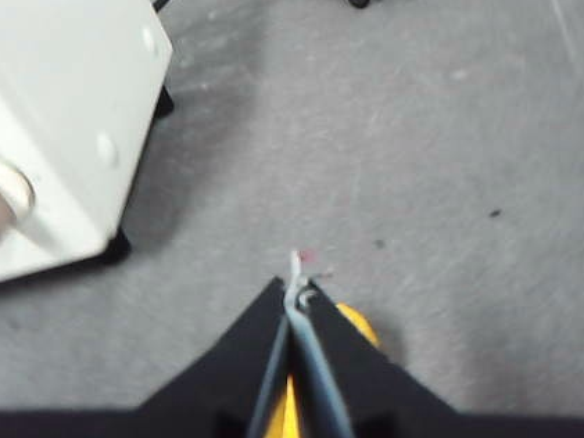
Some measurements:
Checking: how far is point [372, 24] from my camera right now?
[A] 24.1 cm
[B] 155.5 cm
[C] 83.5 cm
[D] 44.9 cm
D
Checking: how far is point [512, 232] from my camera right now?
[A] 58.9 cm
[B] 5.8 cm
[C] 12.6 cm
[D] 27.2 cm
D
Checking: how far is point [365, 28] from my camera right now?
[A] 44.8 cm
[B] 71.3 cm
A
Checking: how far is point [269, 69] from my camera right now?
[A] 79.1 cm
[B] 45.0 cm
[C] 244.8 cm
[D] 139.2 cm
B
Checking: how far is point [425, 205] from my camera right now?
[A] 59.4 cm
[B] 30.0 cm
B
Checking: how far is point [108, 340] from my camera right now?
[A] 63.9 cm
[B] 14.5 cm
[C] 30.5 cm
C
